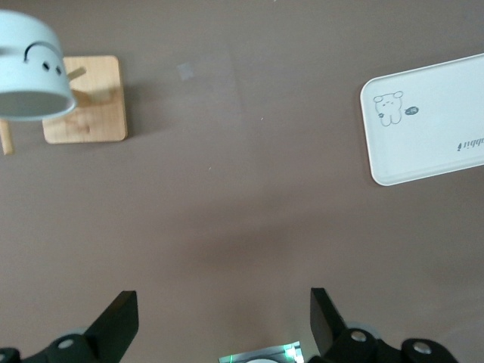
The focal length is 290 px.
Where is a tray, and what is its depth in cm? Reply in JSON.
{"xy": [431, 129], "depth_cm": 59.3}
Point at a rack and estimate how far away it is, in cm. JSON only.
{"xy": [87, 103], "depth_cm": 56.3}
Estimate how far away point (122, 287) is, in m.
0.644
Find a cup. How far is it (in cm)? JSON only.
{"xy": [30, 76], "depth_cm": 29.5}
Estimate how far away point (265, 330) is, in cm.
67.1
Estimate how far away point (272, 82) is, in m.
0.573
